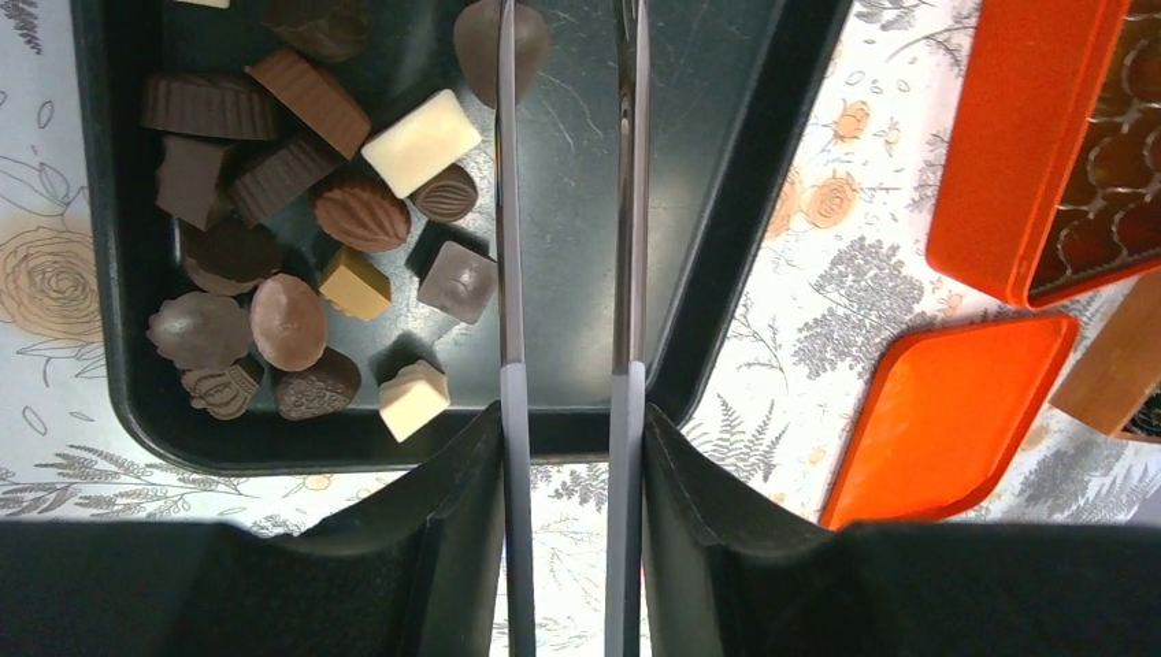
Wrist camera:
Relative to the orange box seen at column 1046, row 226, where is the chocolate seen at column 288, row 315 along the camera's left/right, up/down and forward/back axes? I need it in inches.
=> 12.7 in to the left, 1.7 in down, 2.6 in back
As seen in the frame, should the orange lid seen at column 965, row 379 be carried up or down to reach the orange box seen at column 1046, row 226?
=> up
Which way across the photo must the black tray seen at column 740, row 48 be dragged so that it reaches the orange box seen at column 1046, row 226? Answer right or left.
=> right
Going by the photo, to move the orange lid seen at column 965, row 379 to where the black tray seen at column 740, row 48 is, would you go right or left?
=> left
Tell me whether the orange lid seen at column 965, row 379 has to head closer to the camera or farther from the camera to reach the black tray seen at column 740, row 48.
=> closer
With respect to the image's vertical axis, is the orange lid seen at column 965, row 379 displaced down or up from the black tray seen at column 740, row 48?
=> down
